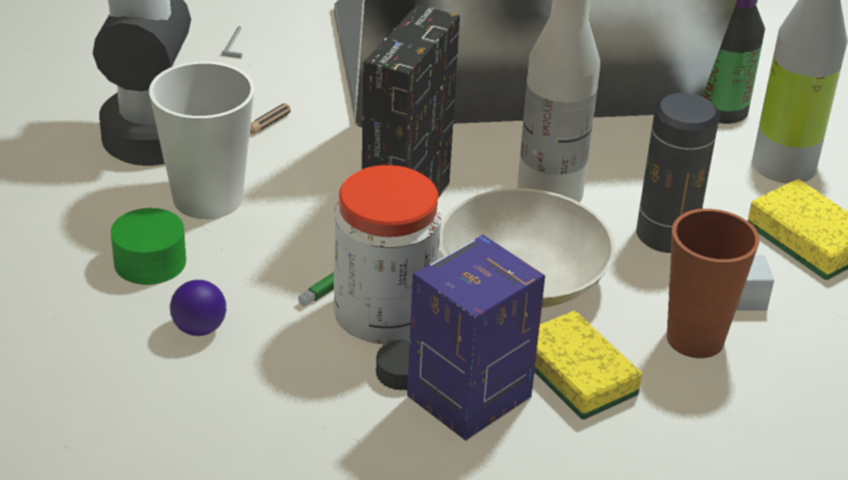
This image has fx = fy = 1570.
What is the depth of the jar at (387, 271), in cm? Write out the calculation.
Actual size ≈ 13.8 cm
Edges: (387, 165), (387, 341)
Apparent size = 341 − 165 = 176 px
Depth = focal length × actual size ÷ apparent size = 1570 × 13.8 ÷ 176 = 123.1 cm
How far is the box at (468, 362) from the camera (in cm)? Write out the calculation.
Actual size ≈ 15.0 cm
Edges: (460, 436), (483, 235)
Apparent size = √((483 − 460)² + (436 − 235)²) = 202 px
Depth = focal length × actual size ÷ apparent size = 1570 × 15.0 ÷ 202 = 116.6 cm
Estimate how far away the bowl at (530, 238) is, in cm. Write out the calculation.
Actual size ≈ 13.7 cm
Edges: (461, 202), (602, 276)
Apparent size = √((602 − 461)² + (276 − 202)²) = 159 px
Depth = focal length × actual size ÷ apparent size = 1570 × 13.7 ÷ 159 = 135.3 cm
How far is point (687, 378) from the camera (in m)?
1.224
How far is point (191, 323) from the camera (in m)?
1.213
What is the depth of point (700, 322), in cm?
121.5
